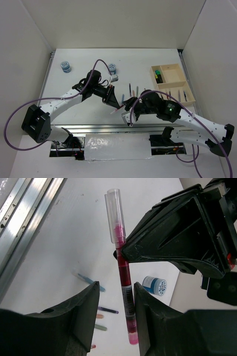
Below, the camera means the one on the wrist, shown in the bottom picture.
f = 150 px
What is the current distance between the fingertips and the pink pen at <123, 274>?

0.025 m

